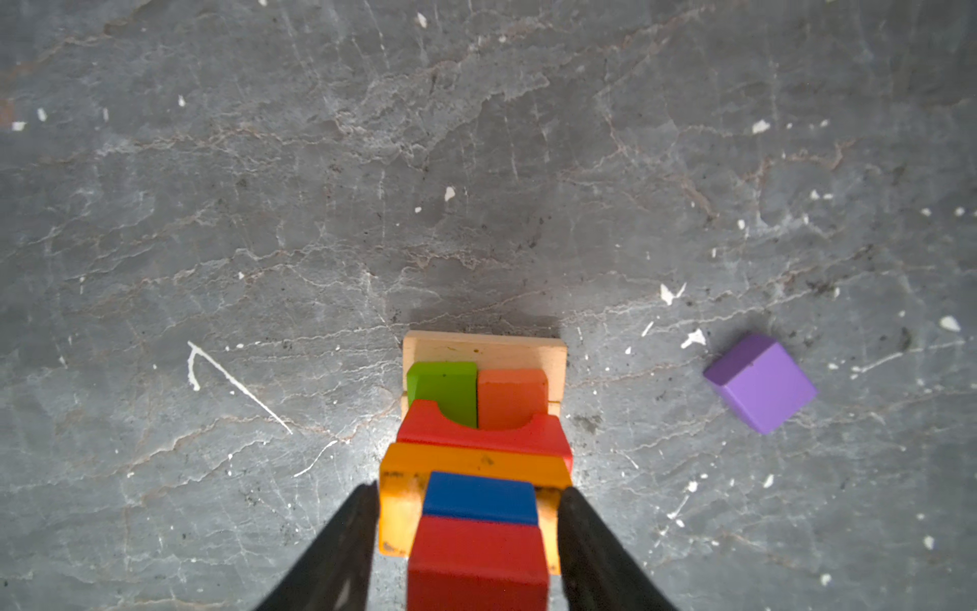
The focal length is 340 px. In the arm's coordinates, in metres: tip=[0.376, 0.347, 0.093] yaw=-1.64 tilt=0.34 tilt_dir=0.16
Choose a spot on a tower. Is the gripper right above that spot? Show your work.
Tower: at (482, 413)
Where the gripper would land: (464, 500)
Offset right in the image ≈ 0.003 m
Offset up in the image ≈ 0.001 m
Image right, in the arm's axes = (cos(yaw), sin(yaw)) = (cos(-1.64), sin(-1.64)) = (-0.069, -0.998)
Image up, in the arm's axes = (-sin(yaw), cos(yaw)) = (0.998, -0.069)
Move = offset right × image right + offset up × image up = 0.003 × (-0.069, -0.998) + 0.001 × (0.998, -0.069) = (0.001, -0.003) m
Target = tip + move = (0.376, 0.347) + (0.001, -0.003) = (0.377, 0.344) m
Length of the move = √(0.001² + (-0.003)²) = 0.003 m
Lined up (within 0.02 m)? 0.003 < 0.02, so yes
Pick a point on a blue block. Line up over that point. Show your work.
Blue block: at (477, 497)
Where the gripper would land: (464, 500)
Offset right in the image ≈ 0.004 m
Offset up in the image ≈ 0.004 m
Image right, in the arm's axes = (cos(yaw), sin(yaw)) = (cos(-1.64), sin(-1.64)) = (-0.069, -0.998)
Image up, in the arm's axes = (-sin(yaw), cos(yaw)) = (0.998, -0.069)
Move = offset right × image right + offset up × image up = 0.004 × (-0.069, -0.998) + 0.004 × (0.998, -0.069) = (0.004, -0.004) m
Target = tip + move = (0.376, 0.347) + (0.004, -0.004) = (0.380, 0.343) m
Length of the move = √(0.004² + (-0.004)²) = 0.006 m
Lined up before moving (within 0.02 m)? 0.006 < 0.02, so yes
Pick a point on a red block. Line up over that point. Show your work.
Red block: at (475, 560)
Where the gripper would land: (464, 500)
Offset right in the image ≈ 0.004 m
Offset up in the image ≈ 0.002 m
Image right, in the arm's axes = (cos(yaw), sin(yaw)) = (cos(-1.64), sin(-1.64)) = (-0.069, -0.998)
Image up, in the arm's axes = (-sin(yaw), cos(yaw)) = (0.998, -0.069)
Move = offset right × image right + offset up × image up = 0.004 × (-0.069, -0.998) + 0.002 × (0.998, -0.069) = (0.002, -0.004) m
Target = tip + move = (0.376, 0.347) + (0.002, -0.004) = (0.378, 0.343) m
Length of the move = √(0.002² + (-0.004)²) = 0.004 m
Lined up before moving (within 0.02 m)? 0.004 < 0.02, so yes
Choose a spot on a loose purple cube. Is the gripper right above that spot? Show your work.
Loose purple cube: at (760, 383)
Where the gripper would land: (464, 500)
Offset right in the image ≈ 0.125 m
Offset up in the image ≈ 0.011 m
Image right, in the arm's axes = (cos(yaw), sin(yaw)) = (cos(-1.64), sin(-1.64)) = (-0.069, -0.998)
Image up, in the arm's axes = (-sin(yaw), cos(yaw)) = (0.998, -0.069)
Move = offset right × image right + offset up × image up = 0.125 × (-0.069, -0.998) + 0.011 × (0.998, -0.069) = (0.002, -0.126) m
Target = tip + move = (0.376, 0.347) + (0.002, -0.126) = (0.378, 0.221) m
Length of the move = √(0.002² + (-0.126)²) = 0.126 m
Lined up (within 0.02 m)? 0.126 ≥ 0.02, so no
